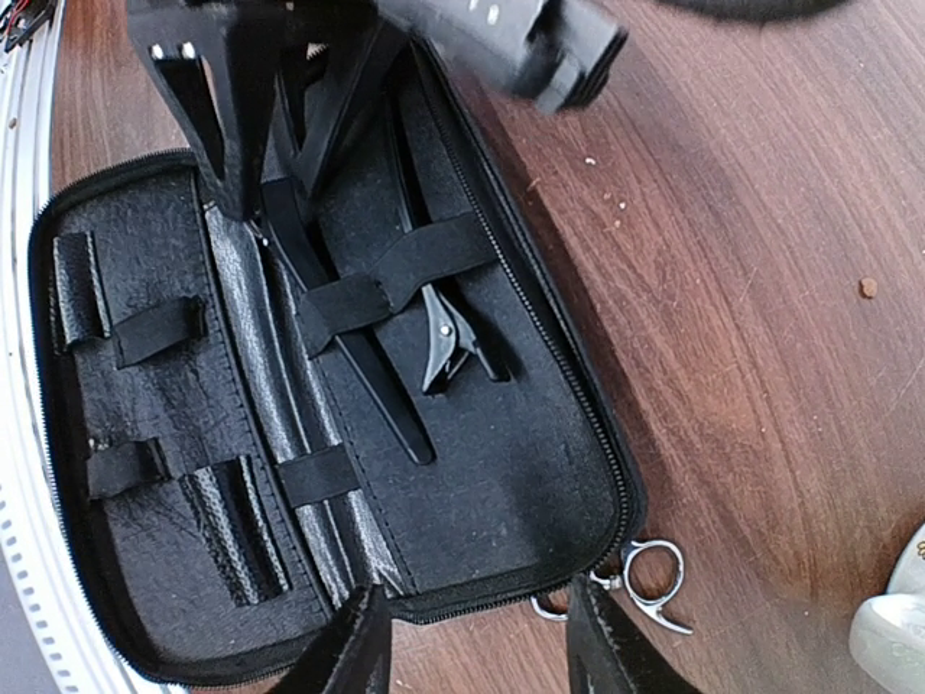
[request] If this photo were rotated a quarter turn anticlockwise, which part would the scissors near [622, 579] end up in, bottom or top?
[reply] top
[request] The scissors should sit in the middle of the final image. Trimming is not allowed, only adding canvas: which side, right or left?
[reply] right
